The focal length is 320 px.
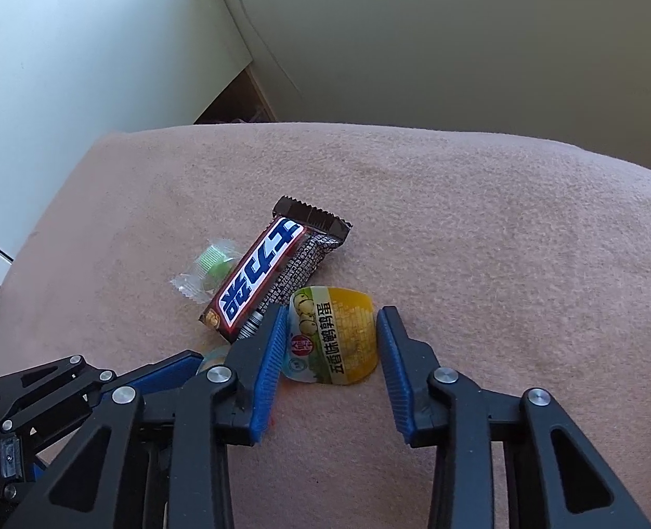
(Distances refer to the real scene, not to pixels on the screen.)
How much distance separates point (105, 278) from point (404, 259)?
197 millimetres

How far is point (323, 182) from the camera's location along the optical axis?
16.7cm

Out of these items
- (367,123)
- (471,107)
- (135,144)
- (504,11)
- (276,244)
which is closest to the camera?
(276,244)

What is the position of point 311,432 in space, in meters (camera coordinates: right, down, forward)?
(-0.005, 0.065, 0.111)

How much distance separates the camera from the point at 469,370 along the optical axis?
10.4cm

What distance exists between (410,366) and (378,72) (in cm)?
57.8

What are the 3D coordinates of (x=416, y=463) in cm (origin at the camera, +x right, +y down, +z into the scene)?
(3.2, 7.1, 9.5)

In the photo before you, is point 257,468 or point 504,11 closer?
point 257,468

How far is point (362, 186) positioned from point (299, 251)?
0.054m

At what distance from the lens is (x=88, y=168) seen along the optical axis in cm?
30.2

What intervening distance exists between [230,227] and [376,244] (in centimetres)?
8.2

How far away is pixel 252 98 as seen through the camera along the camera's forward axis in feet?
2.270

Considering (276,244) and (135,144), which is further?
(135,144)

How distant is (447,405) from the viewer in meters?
0.070

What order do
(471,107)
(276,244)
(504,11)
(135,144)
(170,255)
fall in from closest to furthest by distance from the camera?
1. (276,244)
2. (170,255)
3. (135,144)
4. (504,11)
5. (471,107)

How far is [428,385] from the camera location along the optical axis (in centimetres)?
7.6

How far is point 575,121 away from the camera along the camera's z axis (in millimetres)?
410

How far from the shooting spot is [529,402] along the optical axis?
6.4cm

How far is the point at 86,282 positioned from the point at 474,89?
2.014 ft

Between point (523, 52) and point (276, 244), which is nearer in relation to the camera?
point (276, 244)

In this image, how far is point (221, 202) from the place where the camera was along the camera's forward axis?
184mm

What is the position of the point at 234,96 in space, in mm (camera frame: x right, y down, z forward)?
(-228, -411, 693)

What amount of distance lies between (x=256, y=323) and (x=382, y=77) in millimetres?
559
